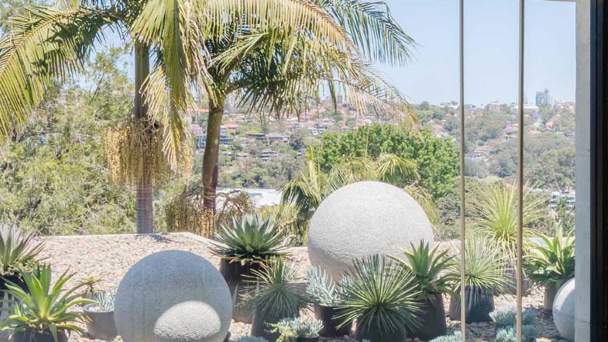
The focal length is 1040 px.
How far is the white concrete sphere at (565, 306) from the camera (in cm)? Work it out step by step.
Endpoints: (569, 279), (569, 341)
True size: about 35.0 cm
Size in the image = 341 - 279 = 62 px
Distance = focal length * true size / size in the image = 1040 * 35.0 / 62 = 587.1 cm
